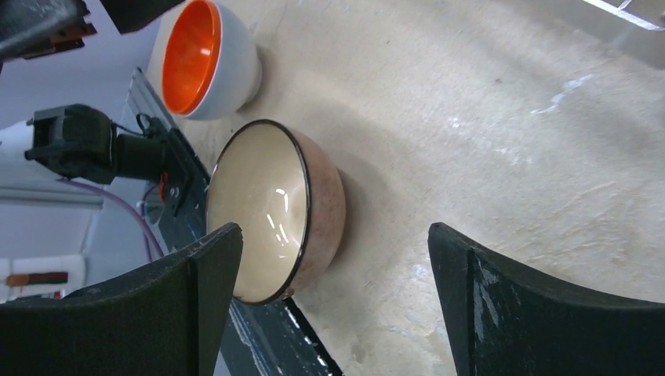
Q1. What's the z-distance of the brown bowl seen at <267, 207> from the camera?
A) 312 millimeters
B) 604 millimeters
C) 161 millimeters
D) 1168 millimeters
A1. A

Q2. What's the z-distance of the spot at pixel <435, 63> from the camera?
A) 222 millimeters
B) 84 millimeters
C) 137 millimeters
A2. A

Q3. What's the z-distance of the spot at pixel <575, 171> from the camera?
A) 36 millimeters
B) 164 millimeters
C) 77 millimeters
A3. B

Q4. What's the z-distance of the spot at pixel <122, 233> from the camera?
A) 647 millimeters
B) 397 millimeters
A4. A

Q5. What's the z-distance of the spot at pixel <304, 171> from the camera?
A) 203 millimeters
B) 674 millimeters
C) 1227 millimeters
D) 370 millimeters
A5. A

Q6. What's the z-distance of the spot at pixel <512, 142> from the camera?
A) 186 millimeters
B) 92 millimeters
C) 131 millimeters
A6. A

